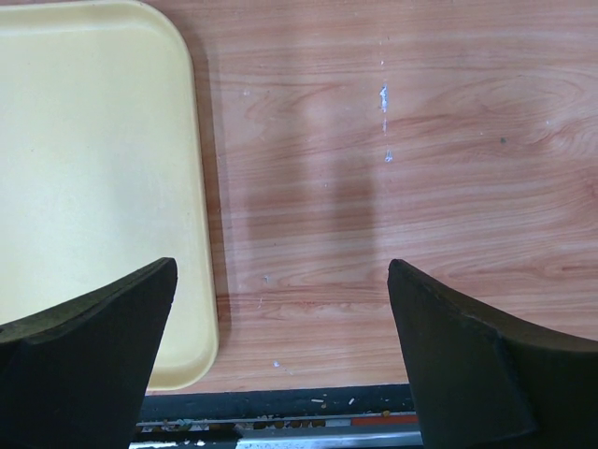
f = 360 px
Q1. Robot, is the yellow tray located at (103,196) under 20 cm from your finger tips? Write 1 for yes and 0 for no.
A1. 1

